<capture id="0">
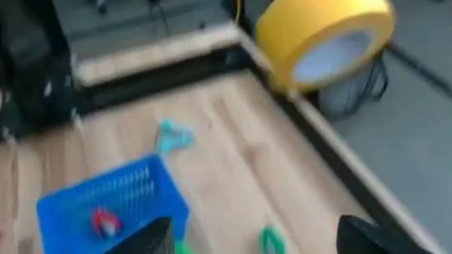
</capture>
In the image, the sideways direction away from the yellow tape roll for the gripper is left.
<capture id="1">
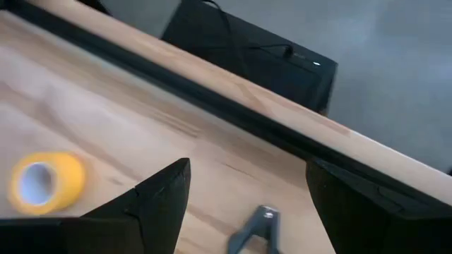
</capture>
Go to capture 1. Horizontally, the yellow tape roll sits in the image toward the left.
